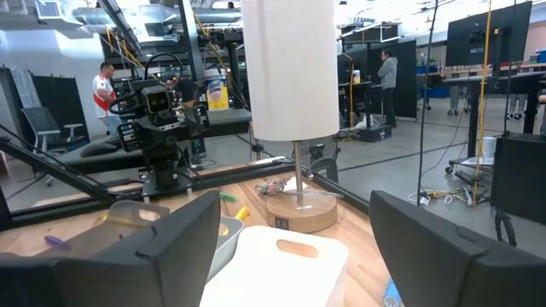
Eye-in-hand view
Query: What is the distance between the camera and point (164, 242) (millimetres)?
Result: ~64 mm.
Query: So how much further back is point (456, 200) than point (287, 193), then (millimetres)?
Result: ~1864 mm.
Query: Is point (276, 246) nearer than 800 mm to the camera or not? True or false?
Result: True.
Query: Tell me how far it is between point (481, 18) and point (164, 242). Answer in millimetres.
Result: ~3268 mm.
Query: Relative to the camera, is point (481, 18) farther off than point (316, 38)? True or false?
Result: True.
